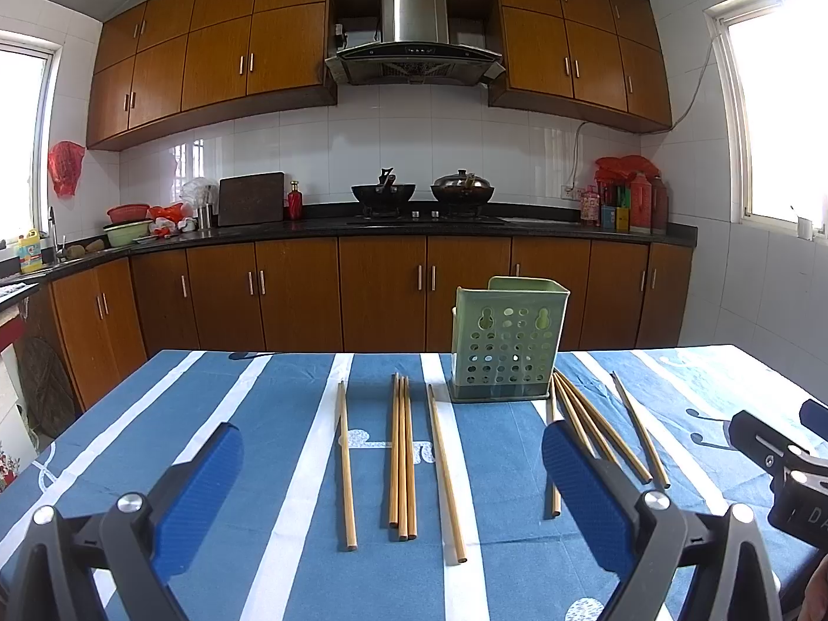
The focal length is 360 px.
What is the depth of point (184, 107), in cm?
139.4
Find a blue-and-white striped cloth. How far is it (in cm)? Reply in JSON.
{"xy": [305, 620], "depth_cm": 16.2}
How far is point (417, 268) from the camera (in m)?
1.495
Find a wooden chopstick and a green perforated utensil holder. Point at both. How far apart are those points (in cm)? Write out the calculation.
Wooden chopstick: pixel (436, 424), depth: about 36.9 cm
Green perforated utensil holder: pixel (508, 326), depth: about 38.3 cm
Offset in the image plane: about 13.1 cm
Depth offset = 38.3 - 36.9 = 1.4 cm
Distance = sqrt(offset in the image plane^2 + depth offset^2) = sqrt(13.1^2 + 1.4^2) = 13.2 cm
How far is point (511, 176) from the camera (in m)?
1.874
